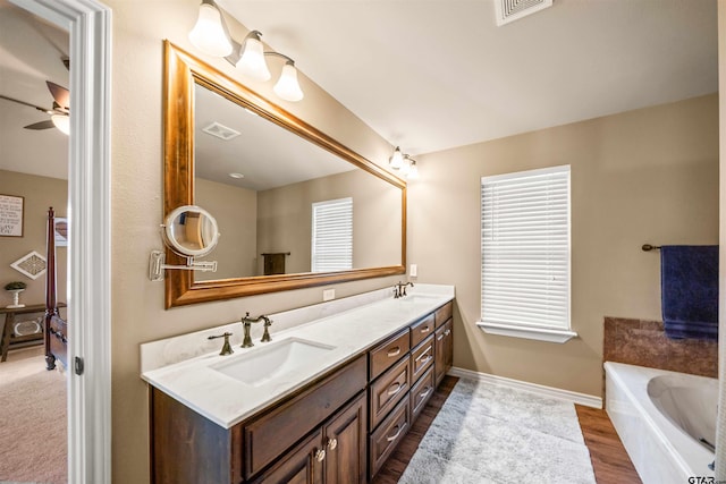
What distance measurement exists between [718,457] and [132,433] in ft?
6.55

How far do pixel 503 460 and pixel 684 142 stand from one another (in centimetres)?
259

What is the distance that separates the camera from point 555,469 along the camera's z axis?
5.14 feet

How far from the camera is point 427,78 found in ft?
5.82

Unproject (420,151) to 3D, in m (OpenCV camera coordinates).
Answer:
(0.64, -1.01, 2.95)

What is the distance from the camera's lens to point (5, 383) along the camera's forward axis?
2.45 meters

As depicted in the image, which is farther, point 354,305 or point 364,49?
point 354,305

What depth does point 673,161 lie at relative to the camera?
6.48 ft

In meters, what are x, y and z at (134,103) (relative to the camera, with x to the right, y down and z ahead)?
(-0.85, -0.51, 0.98)

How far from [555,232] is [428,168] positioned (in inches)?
54.2

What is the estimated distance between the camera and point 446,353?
257cm

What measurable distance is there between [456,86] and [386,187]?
1.14 metres

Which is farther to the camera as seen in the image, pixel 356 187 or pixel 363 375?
pixel 356 187

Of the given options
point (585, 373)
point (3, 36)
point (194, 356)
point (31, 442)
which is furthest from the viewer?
point (585, 373)

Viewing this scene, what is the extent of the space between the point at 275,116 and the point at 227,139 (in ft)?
1.03

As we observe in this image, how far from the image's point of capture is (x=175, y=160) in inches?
42.7

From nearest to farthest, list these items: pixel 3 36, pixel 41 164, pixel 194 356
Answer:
pixel 194 356 < pixel 3 36 < pixel 41 164

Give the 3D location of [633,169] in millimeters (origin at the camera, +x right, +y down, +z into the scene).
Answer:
(2144, -575, 2098)

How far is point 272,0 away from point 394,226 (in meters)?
2.05

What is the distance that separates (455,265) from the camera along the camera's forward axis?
9.15 feet

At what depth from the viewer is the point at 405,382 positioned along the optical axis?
1.74 m

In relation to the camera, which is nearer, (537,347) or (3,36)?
(3,36)

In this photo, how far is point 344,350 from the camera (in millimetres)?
1220
